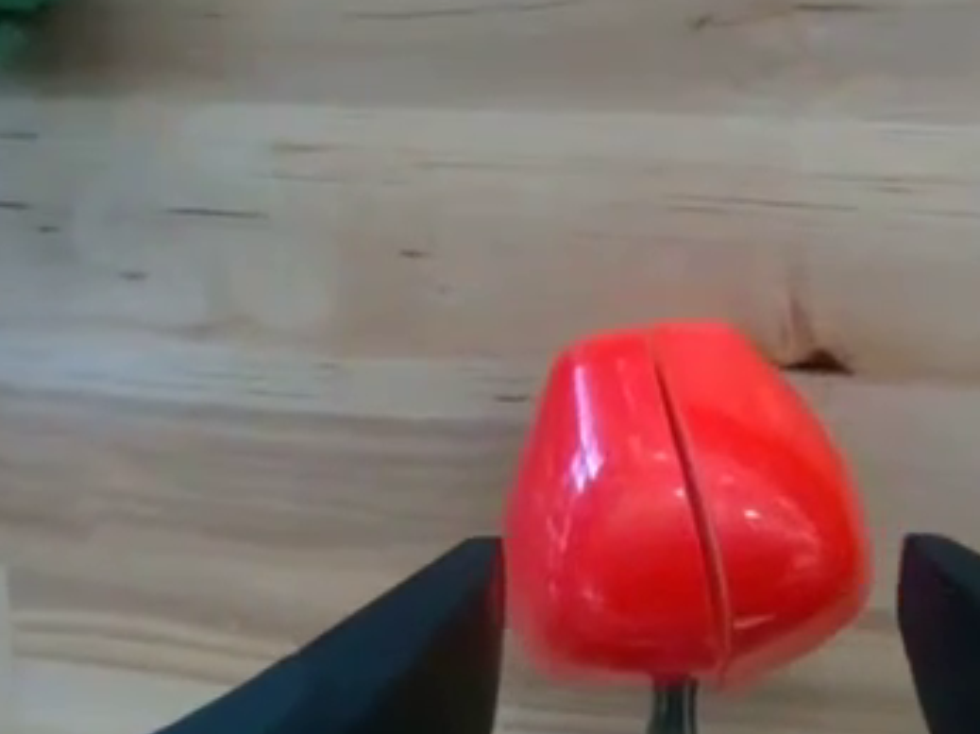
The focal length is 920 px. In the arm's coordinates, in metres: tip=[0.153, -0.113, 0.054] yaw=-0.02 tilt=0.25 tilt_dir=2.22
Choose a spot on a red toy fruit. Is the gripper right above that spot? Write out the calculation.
Red toy fruit: at (689, 539)
Spot straight below the gripper: (713, 551)
Offset right in the image ≈ -0.003 m
Offset up in the image ≈ 0.002 m
Image right, in the arm's axes = (cos(yaw), sin(yaw)) = (cos(-0.02), sin(-0.02)) = (1.000, -0.020)
Image up, in the arm's axes = (-sin(yaw), cos(yaw)) = (0.020, 1.000)
Move = offset right × image right + offset up × image up = -0.003 × (1.000, -0.020) + 0.002 × (0.020, 1.000) = (-0.003, 0.002) m
New position = tip + move = (0.153, -0.113) + (-0.003, 0.002) = (0.150, -0.111) m
Distance to move = √((-0.003)² + 0.002²) = 0.004 m
Lined up (within 0.02 m)? 0.004 < 0.02, so yes
